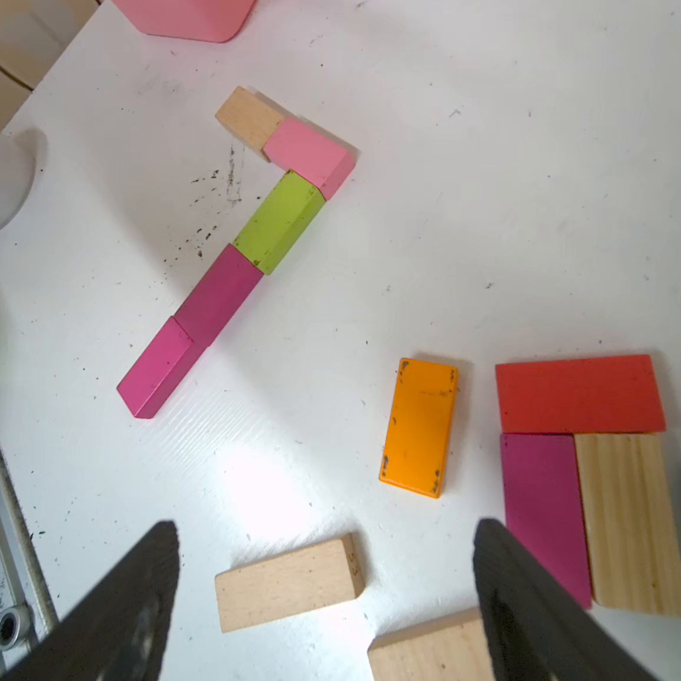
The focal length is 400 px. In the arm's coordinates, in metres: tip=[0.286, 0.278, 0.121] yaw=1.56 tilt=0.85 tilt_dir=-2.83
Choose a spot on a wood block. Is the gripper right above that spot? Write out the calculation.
Wood block: at (309, 579)
Going straight down, the gripper lands at: (396, 507)
Gap right in the picture ≈ -0.042 m
Gap up in the picture ≈ -0.030 m
Picture right, in the arm's axes = (cos(yaw), sin(yaw)) = (cos(1.56), sin(1.56)) = (0.011, 1.000)
Picture up, in the arm's axes = (-sin(yaw), cos(yaw)) = (-1.000, 0.011)
Move = gap right · picture right + gap up · picture up = -0.042 · (0.011, 1.000) + (-0.030) · (-1.000, 0.011) = (0.030, -0.042) m
Goal = tip + move = (0.286, 0.278) + (0.030, -0.042) = (0.316, 0.236) m
Length of the move = √(0.030² + (-0.042)²) = 0.052 m
Lined up (within 0.02 m)? 0.052 ≥ 0.02, so no
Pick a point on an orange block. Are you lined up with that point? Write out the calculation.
Orange block: at (414, 454)
Going straight down, the gripper lands at: (396, 507)
Gap right in the picture ≈ 0.013 m
Gap up in the picture ≈ 0.023 m
Picture right, in the arm's axes = (cos(yaw), sin(yaw)) = (cos(1.56), sin(1.56)) = (0.011, 1.000)
Picture up, in the arm's axes = (-sin(yaw), cos(yaw)) = (-1.000, 0.011)
Move = gap right · picture right + gap up · picture up = 0.013 · (0.011, 1.000) + 0.023 · (-1.000, 0.011) = (-0.023, 0.013) m
Goal = tip + move = (0.286, 0.278) + (-0.023, 0.013) = (0.263, 0.291) m
Length of the move = √((-0.023)² + 0.013²) = 0.026 m
Lined up (within 0.02 m)? 0.026 ≥ 0.02, so no
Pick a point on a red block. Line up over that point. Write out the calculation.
Red block: at (599, 395)
Going straight down, the gripper lands at: (396, 507)
Gap right in the picture ≈ 0.091 m
Gap up in the picture ≈ 0.044 m
Picture right, in the arm's axes = (cos(yaw), sin(yaw)) = (cos(1.56), sin(1.56)) = (0.011, 1.000)
Picture up, in the arm's axes = (-sin(yaw), cos(yaw)) = (-1.000, 0.011)
Move = gap right · picture right + gap up · picture up = 0.091 · (0.011, 1.000) + 0.044 · (-1.000, 0.011) = (-0.043, 0.091) m
Goal = tip + move = (0.286, 0.278) + (-0.043, 0.091) = (0.243, 0.369) m
Length of the move = √((-0.043)² + 0.091²) = 0.101 m
Lined up before the move (within 0.02 m)? 0.101 ≥ 0.02, so no
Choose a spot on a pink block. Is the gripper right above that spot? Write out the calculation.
Pink block: at (297, 147)
Going straight down, the gripper lands at: (396, 507)
Gap right in the picture ≈ -0.050 m
Gap up in the picture ≈ 0.203 m
Picture right, in the arm's axes = (cos(yaw), sin(yaw)) = (cos(1.56), sin(1.56)) = (0.011, 1.000)
Picture up, in the arm's axes = (-sin(yaw), cos(yaw)) = (-1.000, 0.011)
Move = gap right · picture right + gap up · picture up = -0.050 · (0.011, 1.000) + 0.203 · (-1.000, 0.011) = (-0.204, -0.048) m
Goal = tip + move = (0.286, 0.278) + (-0.204, -0.048) = (0.082, 0.230) m
Length of the move = √((-0.204)² + (-0.048)²) = 0.210 m
Lined up (within 0.02 m)? 0.210 ≥ 0.02, so no
